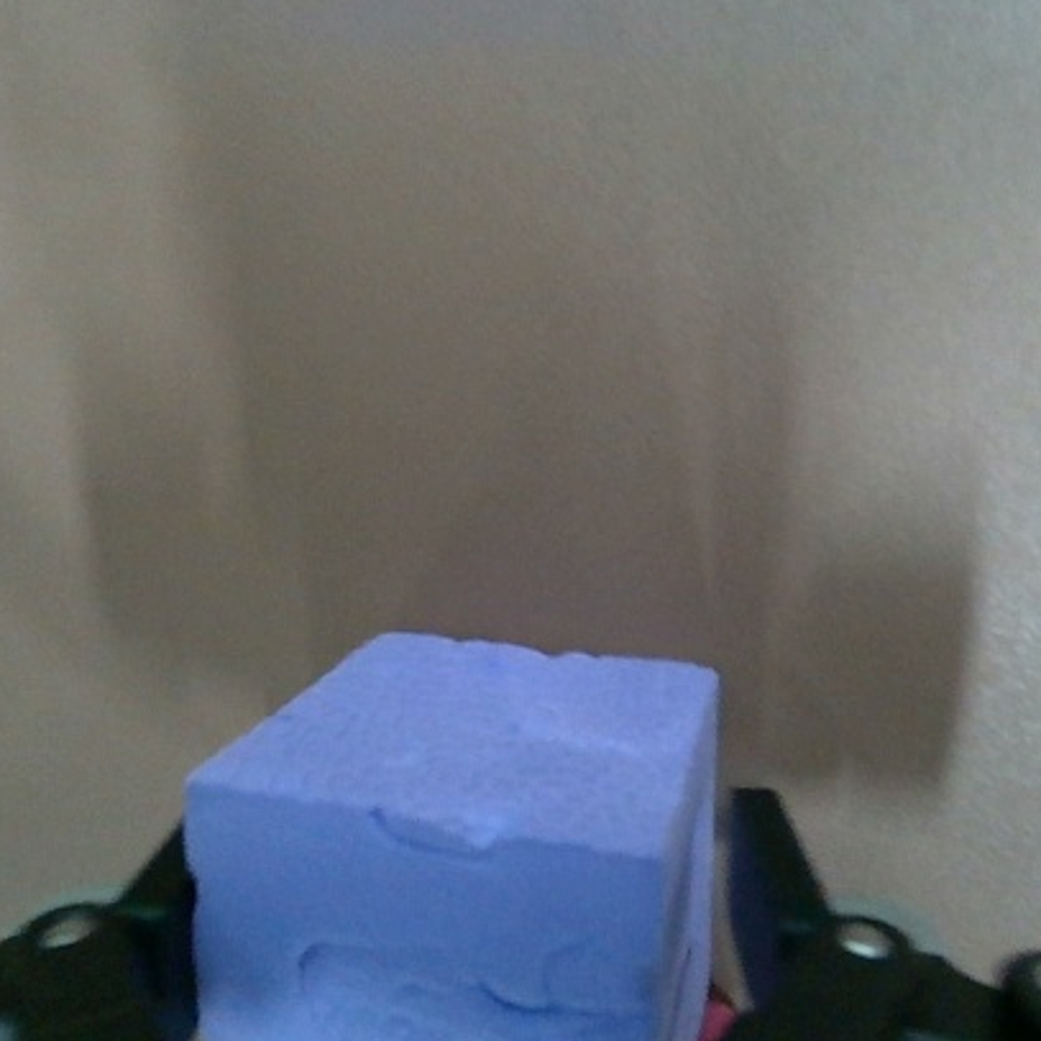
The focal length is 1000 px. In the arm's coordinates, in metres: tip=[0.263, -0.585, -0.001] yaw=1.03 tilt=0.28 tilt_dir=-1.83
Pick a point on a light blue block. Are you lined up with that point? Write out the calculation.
Light blue block: pixel (451, 860)
Going straight down, the gripper lands at: (508, 835)
Offset right in the picture ≈ 0.014 m, ignoring height (the point only appears left of the landing spot because of the viewpoint)
Offset up in the picture ≈ 0.032 m, ignoring height (the point only appears below the landing spot because of the viewpoint)
Picture right, in the arm's axes = (cos(yaw), sin(yaw)) = (cos(1.03), sin(1.03)) = (0.515, 0.857)
Picture up, in the arm's axes = (-sin(yaw), cos(yaw)) = (-0.857, 0.515)
Move = offset right * picture right + offset up * picture up = 0.014 * (0.515, 0.857) + 0.032 * (-0.857, 0.515) = (-0.020, 0.028) m
New position = tip + move = (0.263, -0.585) + (-0.020, 0.028) = (0.243, -0.557) m
Length of the move = sqrt((-0.020)^2 + 0.028^2) = 0.034 m
Lined up (within 0.02 m)? 0.034 >= 0.02, so no
